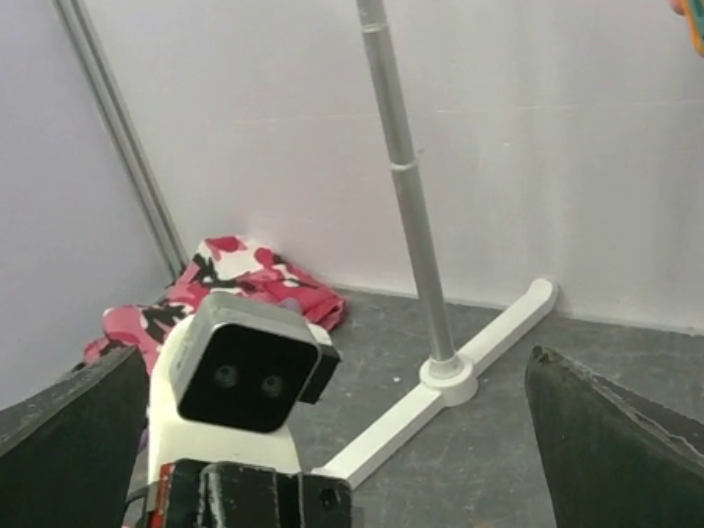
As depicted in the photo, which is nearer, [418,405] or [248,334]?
[248,334]

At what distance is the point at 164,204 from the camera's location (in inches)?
43.76

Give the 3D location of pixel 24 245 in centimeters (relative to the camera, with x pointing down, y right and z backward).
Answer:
(-2.6, -46.4, -94.3)

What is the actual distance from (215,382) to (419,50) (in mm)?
580

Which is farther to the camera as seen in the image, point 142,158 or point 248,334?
point 142,158

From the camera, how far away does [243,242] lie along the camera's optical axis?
3.388ft

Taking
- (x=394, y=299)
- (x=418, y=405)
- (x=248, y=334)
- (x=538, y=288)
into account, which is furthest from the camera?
(x=394, y=299)

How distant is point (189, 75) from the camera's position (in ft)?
3.056

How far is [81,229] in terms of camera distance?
1015 millimetres

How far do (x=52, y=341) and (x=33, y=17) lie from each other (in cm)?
45.9

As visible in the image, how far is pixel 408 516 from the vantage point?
0.579m

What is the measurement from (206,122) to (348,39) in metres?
0.283

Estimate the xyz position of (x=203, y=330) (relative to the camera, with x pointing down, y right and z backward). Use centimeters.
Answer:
(2.3, -5.0, -22.7)

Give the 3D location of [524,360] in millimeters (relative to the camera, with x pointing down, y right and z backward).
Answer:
(103, 183, -717)

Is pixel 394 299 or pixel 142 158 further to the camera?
pixel 142 158

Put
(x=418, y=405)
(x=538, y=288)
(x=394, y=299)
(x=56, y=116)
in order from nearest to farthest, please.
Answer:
(x=418, y=405), (x=538, y=288), (x=394, y=299), (x=56, y=116)

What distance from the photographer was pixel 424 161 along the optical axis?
31.48 inches

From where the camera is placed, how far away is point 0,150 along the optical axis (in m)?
0.902

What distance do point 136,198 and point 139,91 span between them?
0.589 ft

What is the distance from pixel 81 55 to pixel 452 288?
2.074 ft

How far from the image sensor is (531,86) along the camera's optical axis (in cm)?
68.5

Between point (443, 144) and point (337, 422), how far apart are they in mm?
334

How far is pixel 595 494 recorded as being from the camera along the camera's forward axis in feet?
0.357
